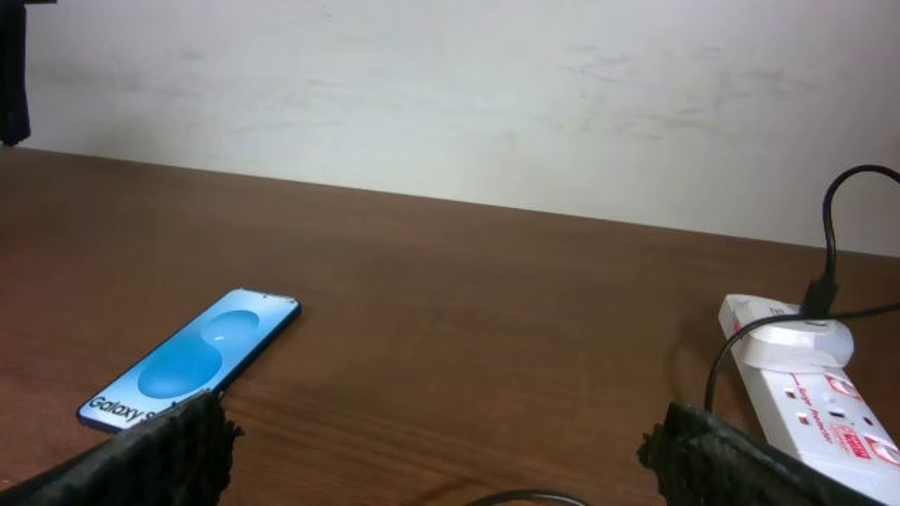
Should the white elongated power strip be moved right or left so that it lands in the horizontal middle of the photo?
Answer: left
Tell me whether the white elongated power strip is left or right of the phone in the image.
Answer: right
